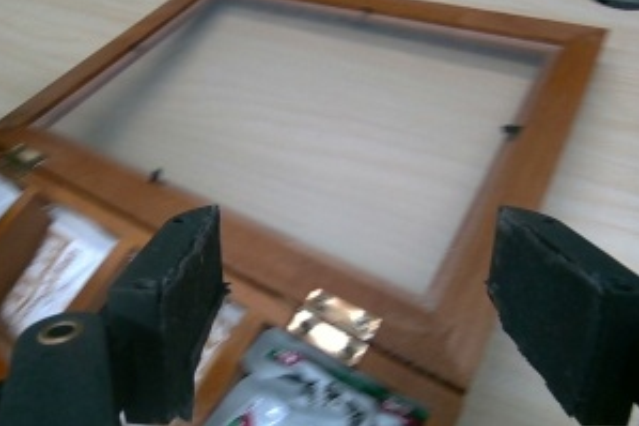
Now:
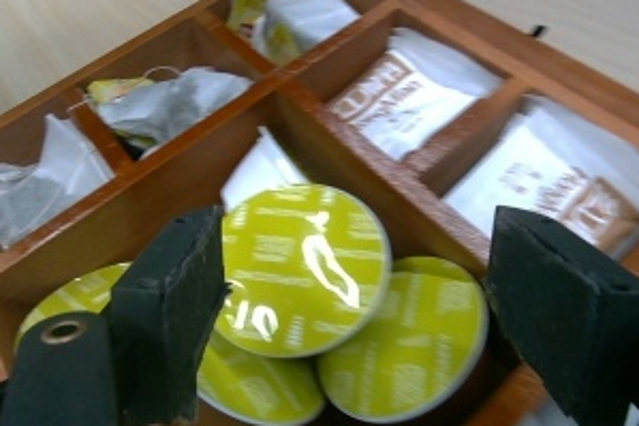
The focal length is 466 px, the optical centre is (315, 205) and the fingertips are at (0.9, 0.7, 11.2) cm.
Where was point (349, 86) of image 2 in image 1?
[22, 273]
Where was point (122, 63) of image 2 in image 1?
out of view
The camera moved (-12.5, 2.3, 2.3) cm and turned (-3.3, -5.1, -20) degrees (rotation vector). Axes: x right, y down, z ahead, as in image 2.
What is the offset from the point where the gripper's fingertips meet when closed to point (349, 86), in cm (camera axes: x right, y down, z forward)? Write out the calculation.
In image 1: (22, 273)
Lens distortion: small
Corrected for the turn = (22, 273) rotated by (3.3, 5.1, 20) degrees = (76, 152)
Disparity in x = 76 - 349 = -273 px
Pixels from centre = 76 - 315 = -239 px
Depth = (focal length * move right - pixels from centre * move ahead) / disparity = (466 * (-12.5) - (-239) * 2.3) / (-273) = (-5825 - (-549.7)) / (-273) = -5275.3 / (-273) = 19.3 cm
Right of the camera = (x - centre x) * depth / focal length = (349 - 315) * 19.3 / 466 = 1.4 cm
Down from the camera = (y - centre y) * depth / focal length = (86 - 205) * 19.3 / 466 = -4.9 cm
From the fingertips = (right, down, depth) - fingertips = (1.4, -4.9, 19.3) - (0.9, 0.7, 11.2) = (0.5, -5.6, 8.1) cm
Between the fingers? no
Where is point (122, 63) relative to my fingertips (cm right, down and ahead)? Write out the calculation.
In image 1: out of view, so can't triangulate
Estimated depth: about 19.6 cm
Right of the camera = (x - centre x) * depth / focal length = (122 - 315) * 19.6 / 466 = -8.1 cm
Down from the camera = (y - centre y) * depth / focal length = (63 - 205) * 19.6 / 466 = -6.0 cm
From the fingertips = (right, down, depth) - fingertips = (-8.1, -6.0, 19.6) - (0.9, 0.7, 11.2) = (-9.0, -6.7, 8.4) cm
Between the fingers? no
